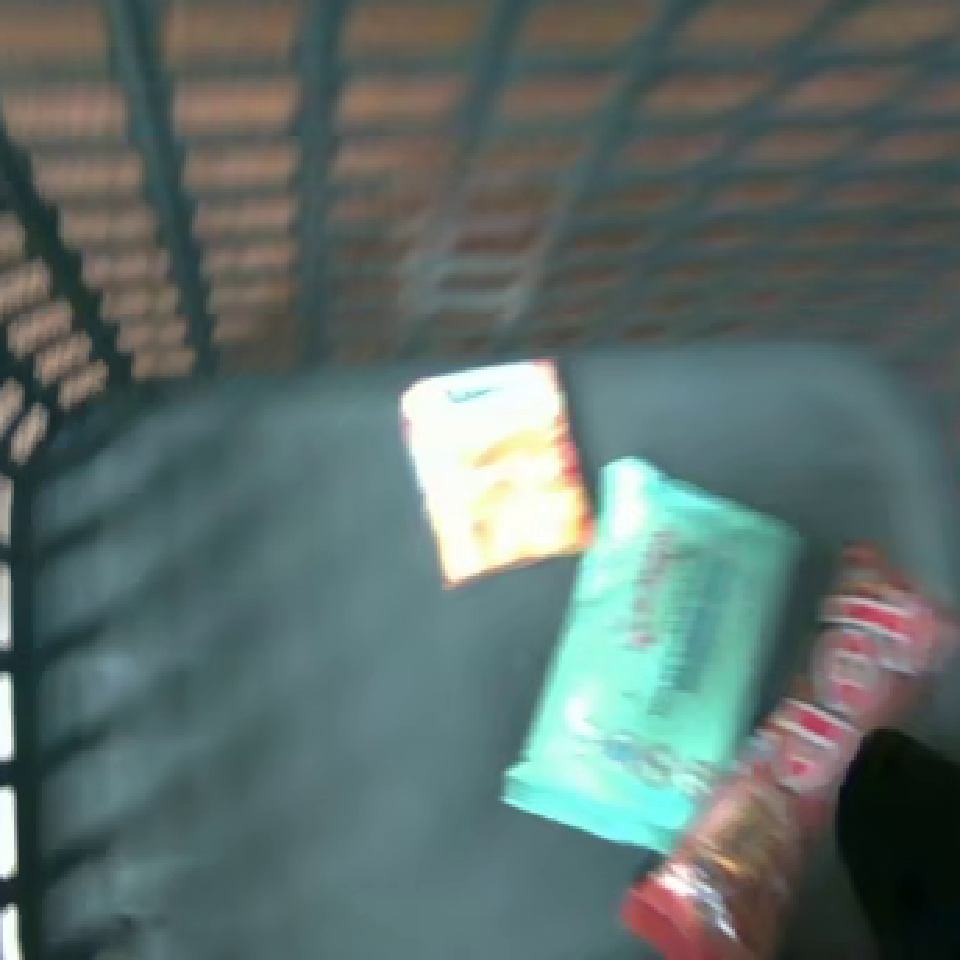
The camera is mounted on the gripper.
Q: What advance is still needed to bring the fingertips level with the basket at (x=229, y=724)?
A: Approximately 17.5cm
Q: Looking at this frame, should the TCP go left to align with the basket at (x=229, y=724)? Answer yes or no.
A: Yes
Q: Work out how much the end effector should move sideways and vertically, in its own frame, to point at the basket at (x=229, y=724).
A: Left by 6.2cm; down by 15.2cm
